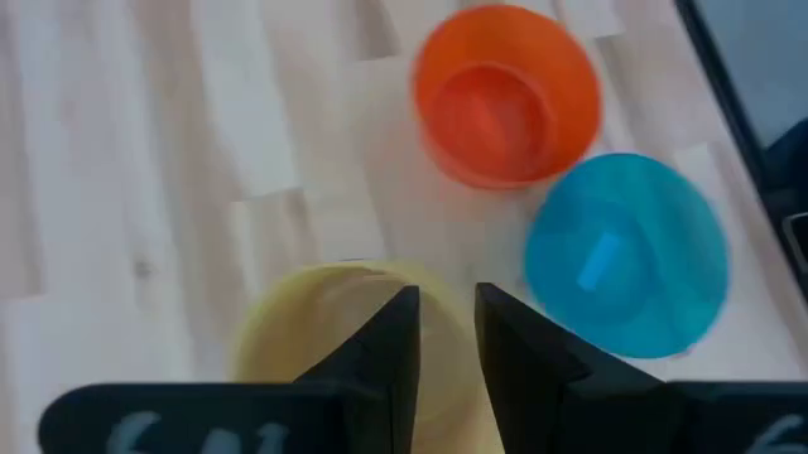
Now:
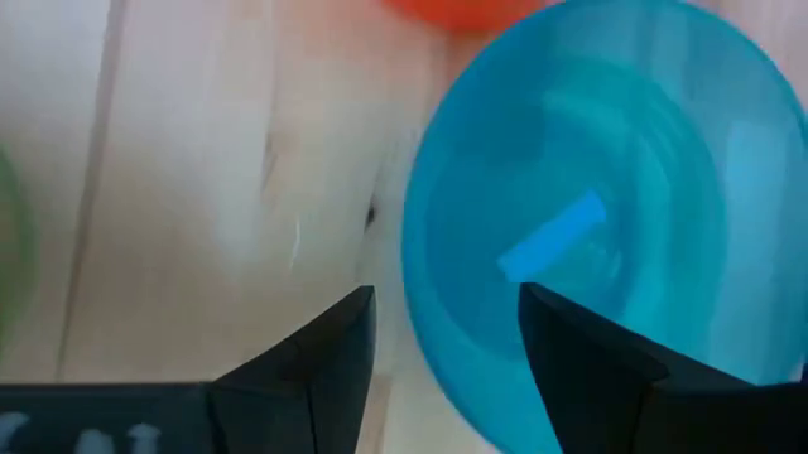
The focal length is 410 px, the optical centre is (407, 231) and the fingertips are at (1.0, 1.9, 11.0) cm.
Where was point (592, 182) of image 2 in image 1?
[615, 228]
